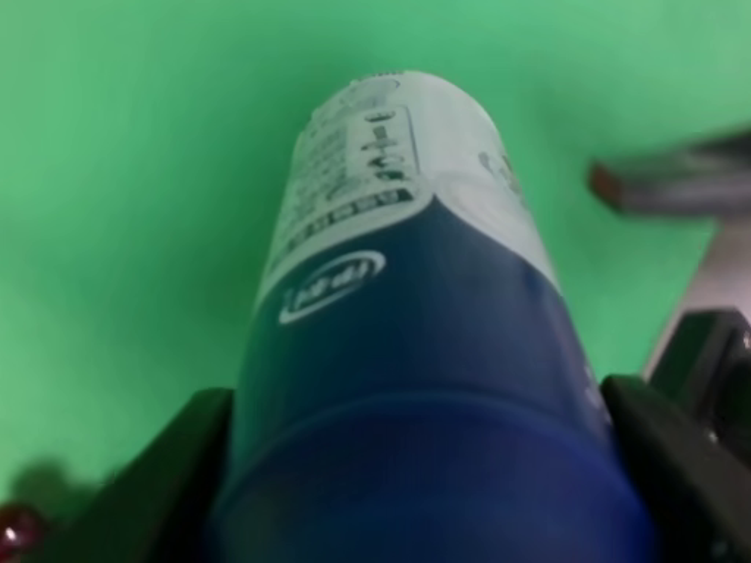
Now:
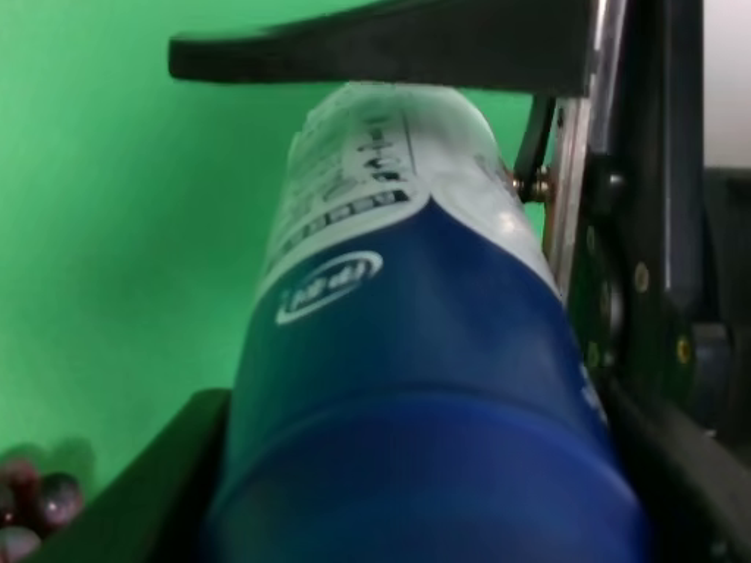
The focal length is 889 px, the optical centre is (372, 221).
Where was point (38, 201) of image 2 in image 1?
[180, 236]
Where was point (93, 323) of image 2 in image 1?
[222, 355]
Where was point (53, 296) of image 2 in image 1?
[188, 327]
